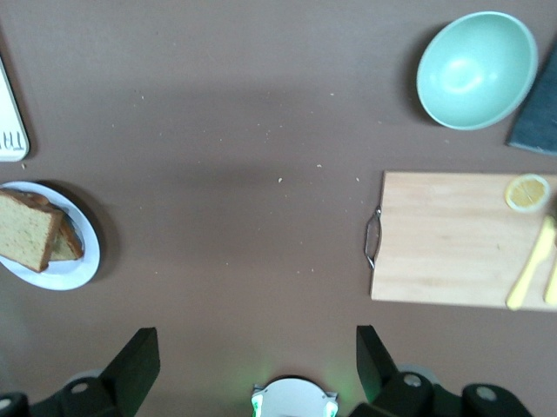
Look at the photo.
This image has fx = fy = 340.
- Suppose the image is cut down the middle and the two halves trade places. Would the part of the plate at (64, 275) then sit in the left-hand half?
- no
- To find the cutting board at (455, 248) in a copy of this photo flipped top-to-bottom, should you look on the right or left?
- right
